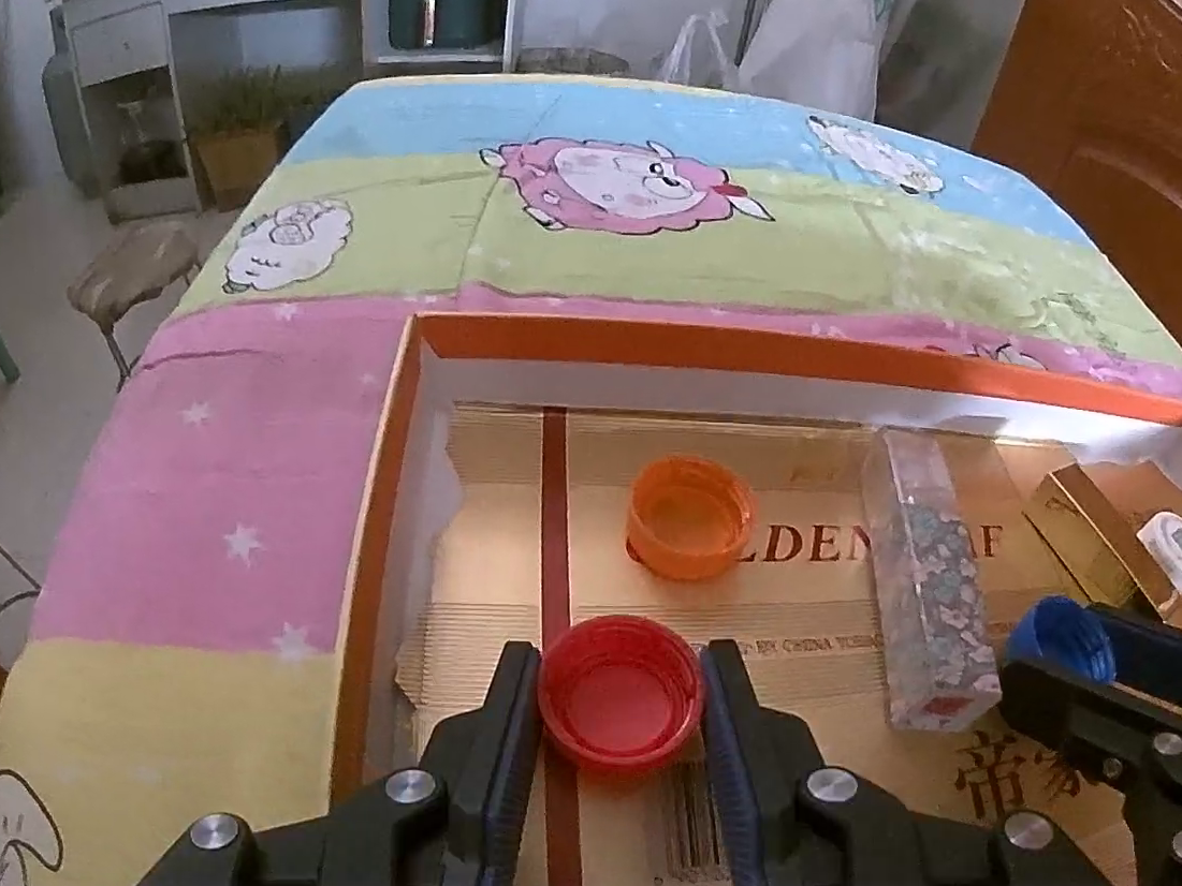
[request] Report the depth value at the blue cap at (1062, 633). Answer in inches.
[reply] 5.5 inches
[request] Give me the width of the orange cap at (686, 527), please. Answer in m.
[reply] 0.029 meters
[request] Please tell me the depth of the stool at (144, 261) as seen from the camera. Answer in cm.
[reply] 80.6 centimeters
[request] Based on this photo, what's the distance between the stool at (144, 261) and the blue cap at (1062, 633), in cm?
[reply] 118.0 centimeters
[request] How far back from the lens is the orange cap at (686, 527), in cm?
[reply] 15.8 centimeters
